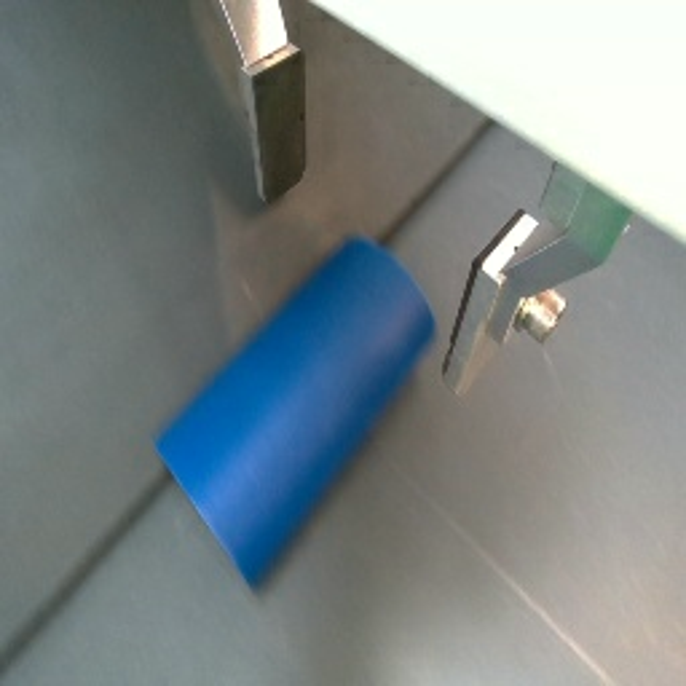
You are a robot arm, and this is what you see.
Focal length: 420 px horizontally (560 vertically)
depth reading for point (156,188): 153 mm
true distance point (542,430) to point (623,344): 57 mm
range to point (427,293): 204 mm
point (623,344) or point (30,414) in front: point (30,414)
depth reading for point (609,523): 155 mm
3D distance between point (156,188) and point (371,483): 115 mm
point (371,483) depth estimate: 163 mm
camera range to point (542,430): 172 mm
